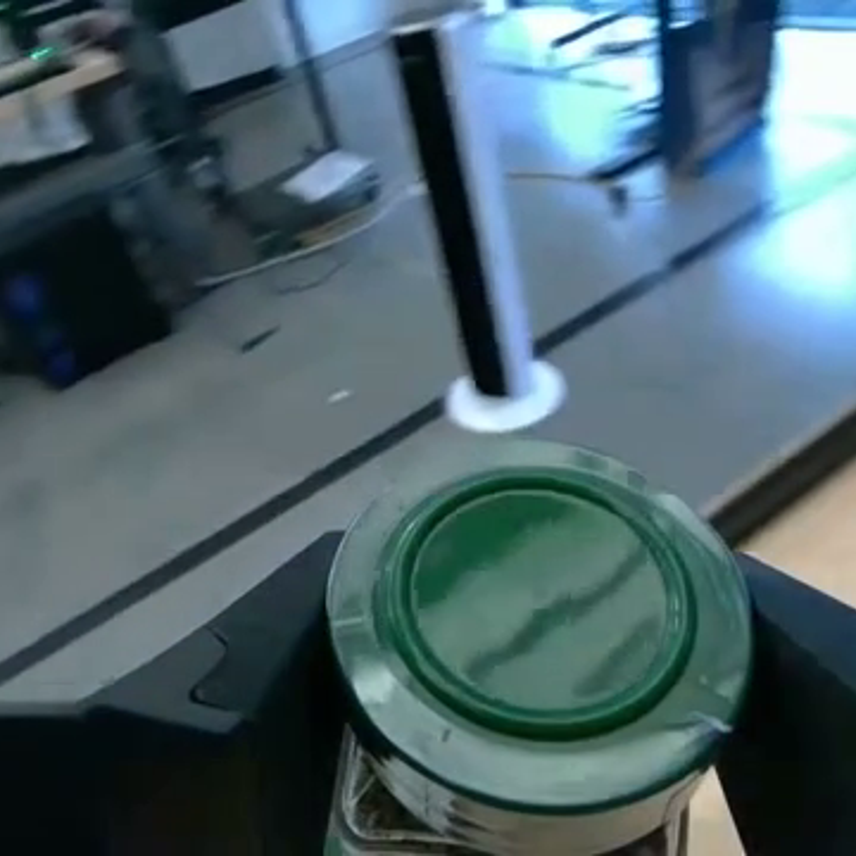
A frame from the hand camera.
**Question:** Hey, how wide's the green lid?
**Answer:** Close to 0.044m.

**Question:** What's the depth to the green lid?
**Answer:** Approximately 0.084m.

